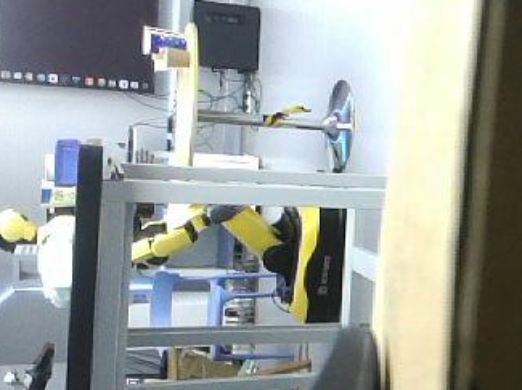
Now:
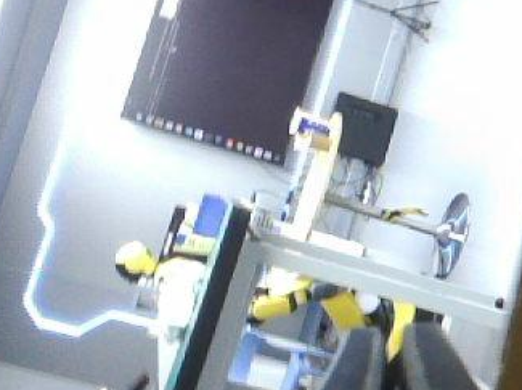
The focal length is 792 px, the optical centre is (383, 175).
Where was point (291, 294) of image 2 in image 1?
[188, 223]
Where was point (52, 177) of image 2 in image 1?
out of view
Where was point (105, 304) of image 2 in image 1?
[3, 278]
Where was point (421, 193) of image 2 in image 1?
[303, 89]
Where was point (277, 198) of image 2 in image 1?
[157, 128]
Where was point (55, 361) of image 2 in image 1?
out of view
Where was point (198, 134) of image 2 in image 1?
[52, 78]
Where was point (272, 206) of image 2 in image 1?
[153, 138]
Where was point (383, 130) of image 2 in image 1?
[249, 33]
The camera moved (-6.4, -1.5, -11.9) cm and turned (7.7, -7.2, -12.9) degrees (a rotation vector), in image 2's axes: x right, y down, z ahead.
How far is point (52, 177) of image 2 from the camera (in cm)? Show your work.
Match in image 1: out of view, so can't triangulate
Depth ≈ 560.3 cm
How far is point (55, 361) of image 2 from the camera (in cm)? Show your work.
Match in image 1: out of view, so can't triangulate
Depth ≈ 571.2 cm
